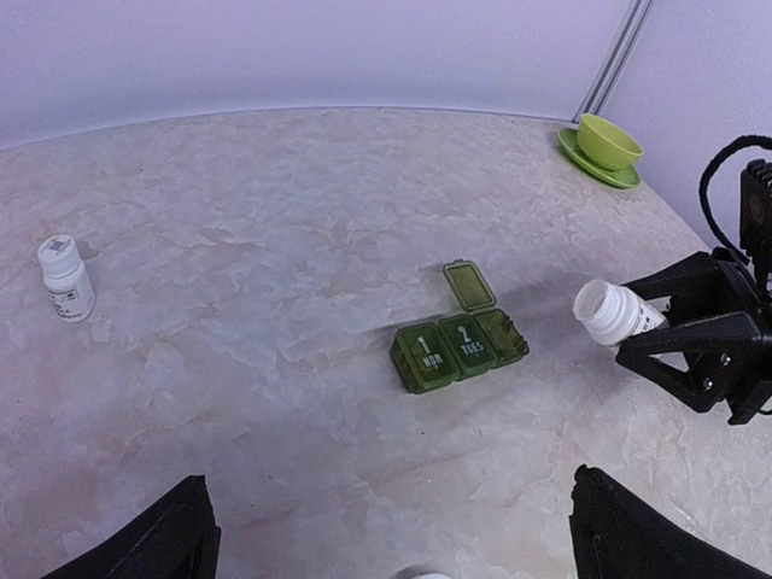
### In a sideways sweep starting at the far right edge of the camera view, does the gripper line up with the round white cap at pixel (57,253) after or before its current spot?
after

### If this photo were rotated 90 degrees counterclockwise, would the round white cap at pixel (57,253) end up nearer the bottom or top?
bottom

### Which way should the gripper move sideways to bump into the bottle at pixel (65,276), left or right, from the camera's view?
left

